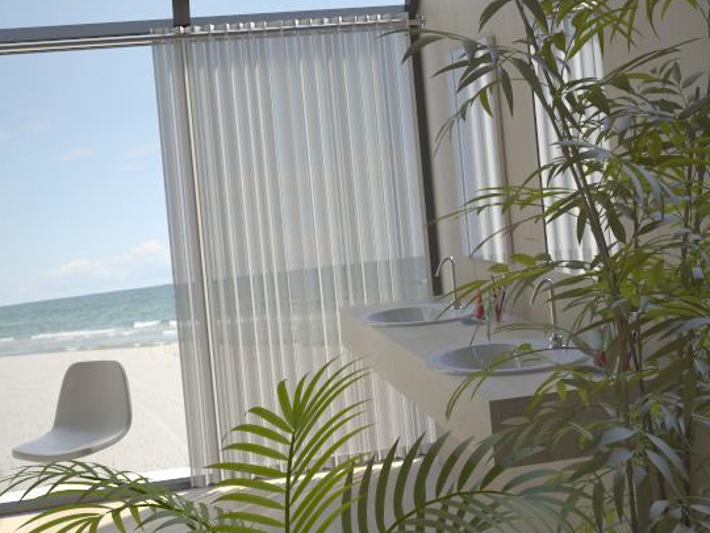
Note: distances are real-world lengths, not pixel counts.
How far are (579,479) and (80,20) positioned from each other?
565 inches

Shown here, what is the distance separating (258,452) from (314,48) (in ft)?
13.1

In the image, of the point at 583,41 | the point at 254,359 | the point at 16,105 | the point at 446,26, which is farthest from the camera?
the point at 16,105

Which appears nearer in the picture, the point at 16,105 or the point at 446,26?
the point at 446,26

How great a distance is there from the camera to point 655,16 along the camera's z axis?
2.96 metres

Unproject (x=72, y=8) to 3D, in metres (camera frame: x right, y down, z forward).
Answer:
(-3.68, -3.37, 15.13)

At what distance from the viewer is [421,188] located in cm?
543

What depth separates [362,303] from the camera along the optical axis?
214 inches

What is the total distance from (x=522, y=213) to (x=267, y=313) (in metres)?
1.58

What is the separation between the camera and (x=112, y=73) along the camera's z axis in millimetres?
15270

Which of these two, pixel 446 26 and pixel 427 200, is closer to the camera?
pixel 446 26

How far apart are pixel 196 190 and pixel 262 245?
39 centimetres

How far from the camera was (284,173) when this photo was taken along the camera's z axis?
5364 millimetres

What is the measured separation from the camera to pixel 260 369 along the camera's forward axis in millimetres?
5416

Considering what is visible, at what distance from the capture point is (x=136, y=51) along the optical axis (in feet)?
50.2

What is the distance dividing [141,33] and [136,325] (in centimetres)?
1060

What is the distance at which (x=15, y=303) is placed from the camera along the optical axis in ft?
49.9

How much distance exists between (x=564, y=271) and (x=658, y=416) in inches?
73.0

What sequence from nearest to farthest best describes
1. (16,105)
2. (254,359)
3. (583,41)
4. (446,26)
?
(583,41), (446,26), (254,359), (16,105)

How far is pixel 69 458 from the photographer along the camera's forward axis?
184 inches

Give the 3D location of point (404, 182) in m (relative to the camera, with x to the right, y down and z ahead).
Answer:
(0.23, -0.39, 5.42)

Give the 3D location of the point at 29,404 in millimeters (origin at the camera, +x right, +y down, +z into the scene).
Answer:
(-4184, 1761, 15334)

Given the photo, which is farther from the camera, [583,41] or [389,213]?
[389,213]
